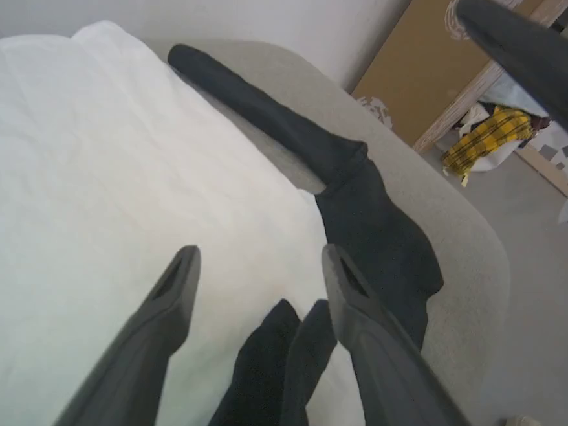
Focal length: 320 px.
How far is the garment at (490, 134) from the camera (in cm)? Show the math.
True size ≈ 33.5 cm
Opposite edges: (442, 162), (527, 114)
Apparent size = √((527 - 442)² + (162 - 114)²) = 98 px
Depth = focal length × true size / apparent size = 320 × 33.5 / 98 = 109.4 cm
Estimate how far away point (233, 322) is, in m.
0.18
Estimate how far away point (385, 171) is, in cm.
37.4
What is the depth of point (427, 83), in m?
0.84
